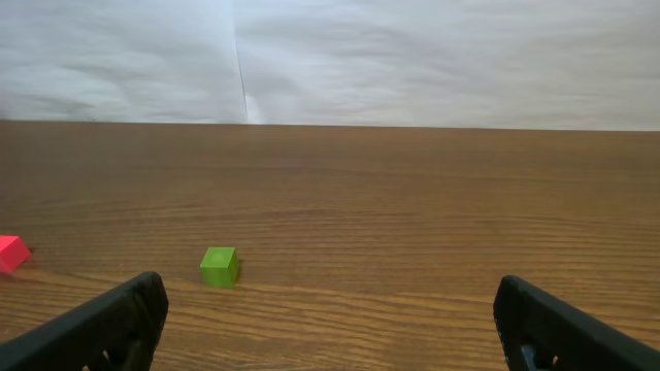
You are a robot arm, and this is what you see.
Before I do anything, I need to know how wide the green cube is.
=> 3.5 centimetres.
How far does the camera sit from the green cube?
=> 30.6 centimetres.
